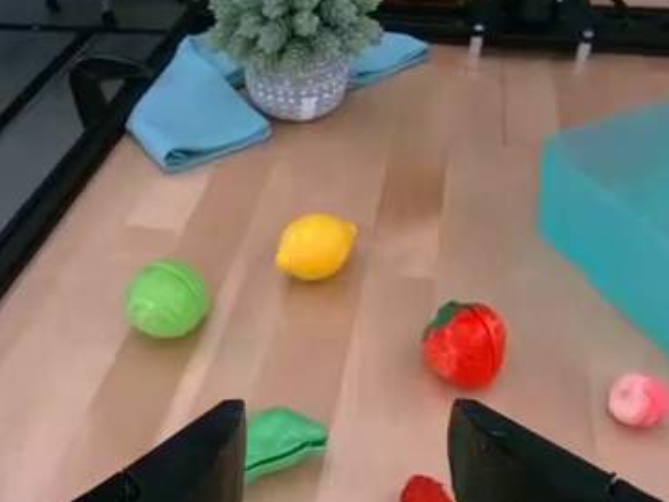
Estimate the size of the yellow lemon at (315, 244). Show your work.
Actual size: about 4.4 cm
Endpoints: (303, 280), (325, 215)
Size in the image = sqrt((325 - 303)^2 + (280 - 215)^2) = 69 px
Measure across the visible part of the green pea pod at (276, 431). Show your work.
Actual size: about 3.2 cm
Endpoints: (267, 408), (290, 466)
Size in the image = sqrt((290 - 267)^2 + (466 - 408)^2) = 62 px
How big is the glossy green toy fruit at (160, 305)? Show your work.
Actual size: about 5.0 cm
Endpoints: (137, 329), (195, 271)
Size in the image = sqrt((195 - 137)^2 + (329 - 271)^2) = 82 px
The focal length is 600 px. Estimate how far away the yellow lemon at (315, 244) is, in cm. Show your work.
Depth = focal length * actual size / size in the image = 600 * 4.4 / 69 = 38.3 cm
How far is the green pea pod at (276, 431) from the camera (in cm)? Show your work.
Depth = focal length * actual size / size in the image = 600 * 3.2 / 62 = 31.0 cm
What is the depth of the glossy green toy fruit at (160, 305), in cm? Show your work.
Depth = focal length * actual size / size in the image = 600 * 5.0 / 82 = 36.6 cm
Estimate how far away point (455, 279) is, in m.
0.402
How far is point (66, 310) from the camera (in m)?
0.397
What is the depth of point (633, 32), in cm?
59.1
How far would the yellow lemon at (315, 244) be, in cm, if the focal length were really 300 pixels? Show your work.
Depth = focal length * actual size / size in the image = 300 * 4.4 / 69 = 19.1 cm
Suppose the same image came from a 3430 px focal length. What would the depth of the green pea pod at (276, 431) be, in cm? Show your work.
Depth = focal length * actual size / size in the image = 3430 * 3.2 / 62 = 177.0 cm
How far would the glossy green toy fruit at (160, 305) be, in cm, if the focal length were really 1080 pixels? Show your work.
Depth = focal length * actual size / size in the image = 1080 * 5.0 / 82 = 65.9 cm
